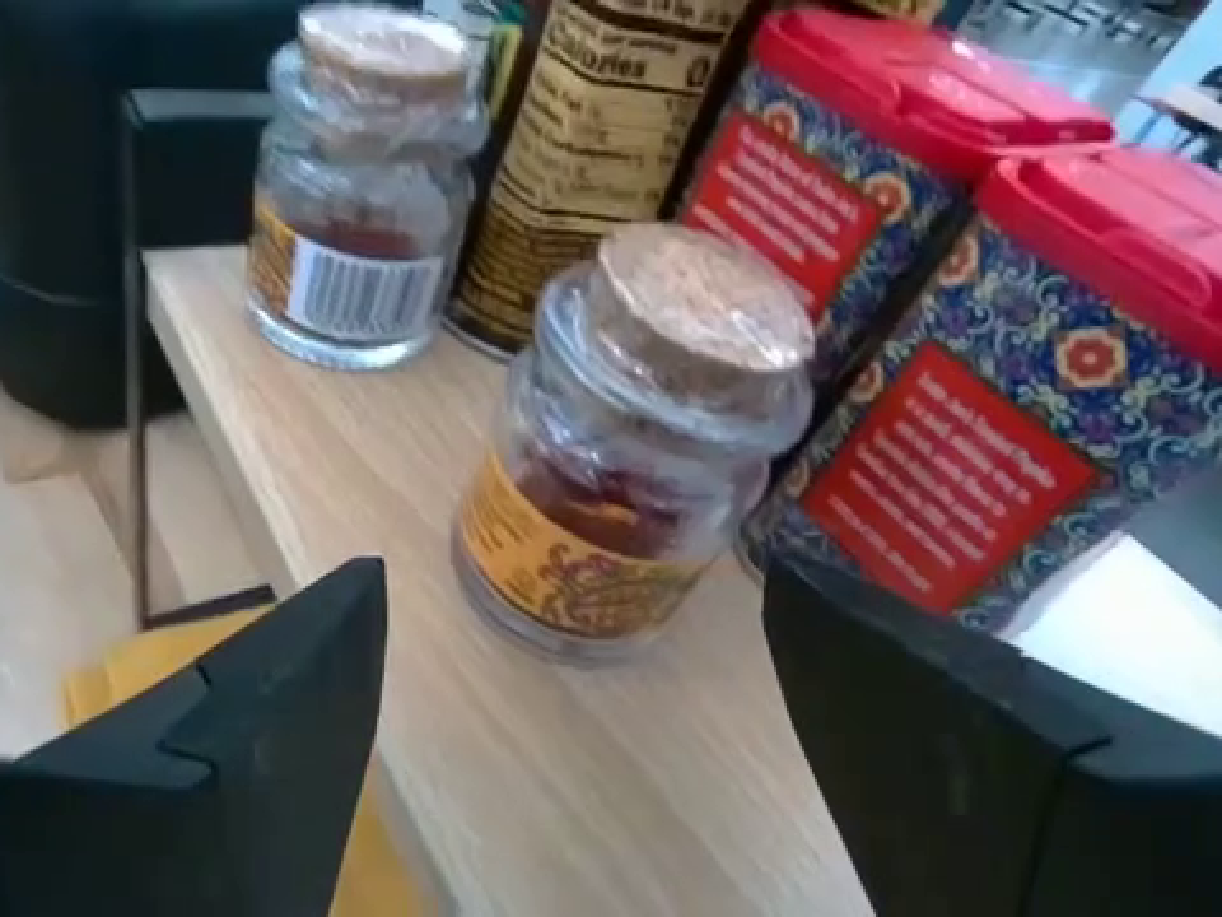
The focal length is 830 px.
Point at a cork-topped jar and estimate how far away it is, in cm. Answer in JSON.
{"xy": [660, 390], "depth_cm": 10.0}
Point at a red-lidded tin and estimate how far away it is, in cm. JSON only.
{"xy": [1095, 352], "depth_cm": 10.4}
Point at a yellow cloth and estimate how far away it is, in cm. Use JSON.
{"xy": [156, 645], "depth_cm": 26.0}
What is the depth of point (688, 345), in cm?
9.7
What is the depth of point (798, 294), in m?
0.14
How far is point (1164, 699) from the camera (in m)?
0.16
